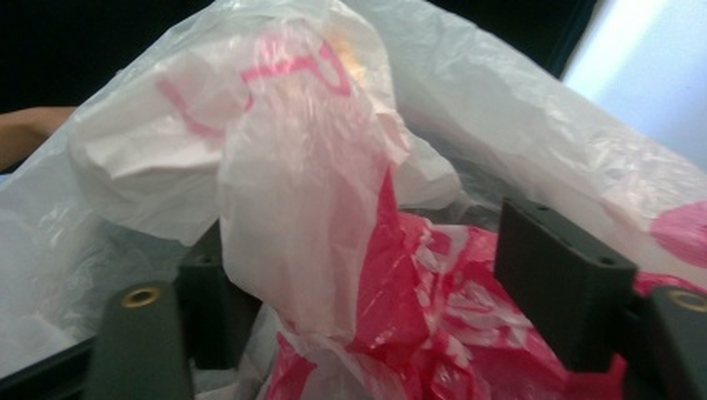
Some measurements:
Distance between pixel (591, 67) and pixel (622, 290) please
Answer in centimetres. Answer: 179.2 centimetres
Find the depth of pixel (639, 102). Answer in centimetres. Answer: 142.9 centimetres
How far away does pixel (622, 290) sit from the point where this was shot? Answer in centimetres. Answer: 6.8 centimetres
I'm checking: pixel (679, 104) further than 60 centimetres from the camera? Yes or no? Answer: yes
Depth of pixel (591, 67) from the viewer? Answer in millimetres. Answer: 1489 millimetres
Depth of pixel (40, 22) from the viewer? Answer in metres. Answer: 0.840 metres
